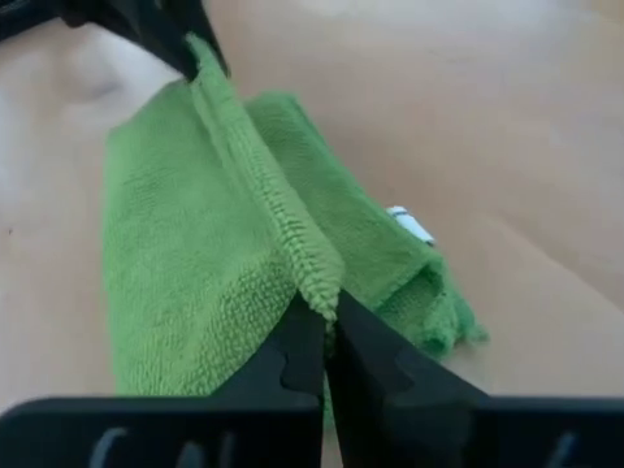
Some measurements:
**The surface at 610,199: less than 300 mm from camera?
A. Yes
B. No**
A

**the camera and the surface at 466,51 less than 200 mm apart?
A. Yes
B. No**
B

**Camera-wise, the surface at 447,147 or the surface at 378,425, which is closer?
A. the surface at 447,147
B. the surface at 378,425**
B

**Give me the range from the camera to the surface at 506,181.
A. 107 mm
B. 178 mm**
B

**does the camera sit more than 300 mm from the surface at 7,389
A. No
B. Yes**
A

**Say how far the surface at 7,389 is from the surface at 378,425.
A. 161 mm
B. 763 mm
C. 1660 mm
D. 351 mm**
A

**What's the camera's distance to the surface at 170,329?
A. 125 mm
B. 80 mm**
A

